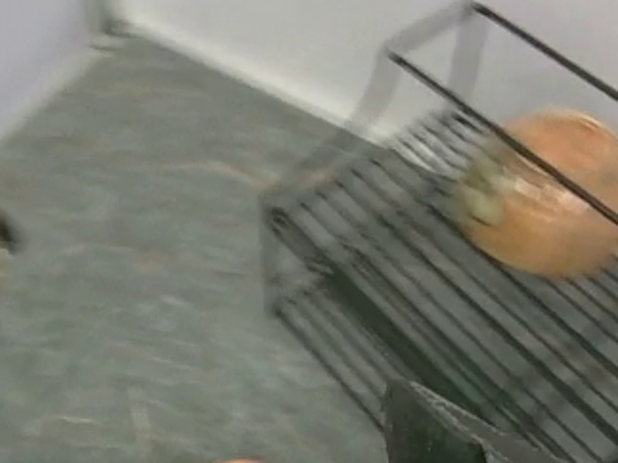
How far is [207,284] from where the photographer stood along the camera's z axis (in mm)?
728

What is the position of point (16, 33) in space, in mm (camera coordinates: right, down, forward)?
(-357, -243, 891)

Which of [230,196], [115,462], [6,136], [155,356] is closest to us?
[115,462]

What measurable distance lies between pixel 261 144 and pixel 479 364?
33.6 centimetres

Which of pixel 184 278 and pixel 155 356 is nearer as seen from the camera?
pixel 155 356

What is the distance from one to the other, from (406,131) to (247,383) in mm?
331

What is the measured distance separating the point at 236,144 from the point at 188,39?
0.613 feet

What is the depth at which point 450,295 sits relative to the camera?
716 millimetres

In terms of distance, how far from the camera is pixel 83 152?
83.6cm

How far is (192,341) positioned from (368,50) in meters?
0.345

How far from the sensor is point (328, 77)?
852 mm

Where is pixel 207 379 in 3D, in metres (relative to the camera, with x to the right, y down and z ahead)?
(-0.092, 0.134, 0.665)

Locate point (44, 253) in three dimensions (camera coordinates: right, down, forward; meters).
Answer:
(-0.275, 0.022, 0.751)

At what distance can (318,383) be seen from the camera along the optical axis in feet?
2.179

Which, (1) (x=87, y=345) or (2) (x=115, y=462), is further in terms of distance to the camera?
(1) (x=87, y=345)

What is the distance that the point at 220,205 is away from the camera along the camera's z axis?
78.7 centimetres

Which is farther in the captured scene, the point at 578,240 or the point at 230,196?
the point at 230,196

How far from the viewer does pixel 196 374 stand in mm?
669

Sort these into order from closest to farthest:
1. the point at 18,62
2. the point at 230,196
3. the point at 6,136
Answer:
the point at 230,196
the point at 6,136
the point at 18,62

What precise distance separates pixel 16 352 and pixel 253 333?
0.229 meters

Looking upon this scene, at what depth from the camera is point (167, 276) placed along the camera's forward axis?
2.403 ft

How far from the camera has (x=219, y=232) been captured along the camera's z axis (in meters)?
0.766

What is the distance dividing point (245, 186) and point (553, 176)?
38.2 cm
